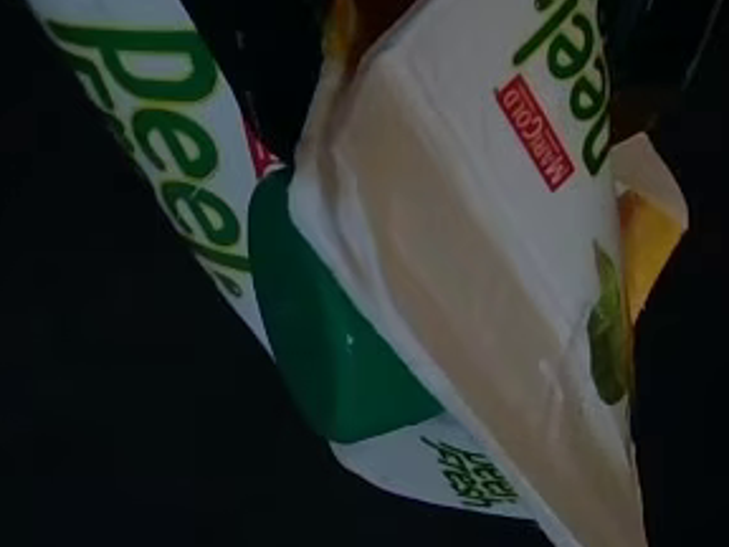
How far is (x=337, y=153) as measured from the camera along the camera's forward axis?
0.249 feet

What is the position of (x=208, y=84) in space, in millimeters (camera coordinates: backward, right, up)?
(-100, -16, 19)

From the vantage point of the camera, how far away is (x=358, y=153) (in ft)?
0.248

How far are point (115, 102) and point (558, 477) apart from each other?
63 millimetres

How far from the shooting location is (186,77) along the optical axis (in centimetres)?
10.1

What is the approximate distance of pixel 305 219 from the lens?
0.078 meters

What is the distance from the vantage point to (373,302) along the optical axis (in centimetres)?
7.8

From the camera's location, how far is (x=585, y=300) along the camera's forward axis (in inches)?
3.51

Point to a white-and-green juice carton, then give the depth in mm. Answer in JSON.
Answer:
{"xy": [383, 198], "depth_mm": 76}

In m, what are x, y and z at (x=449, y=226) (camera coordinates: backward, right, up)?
(-0.080, 0.007, 0.004)

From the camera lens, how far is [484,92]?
0.269ft

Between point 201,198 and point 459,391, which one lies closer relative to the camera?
point 459,391

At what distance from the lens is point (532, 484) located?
82 millimetres

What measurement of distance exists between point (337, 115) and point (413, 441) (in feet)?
0.146

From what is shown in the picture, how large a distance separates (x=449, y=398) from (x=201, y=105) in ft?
0.139
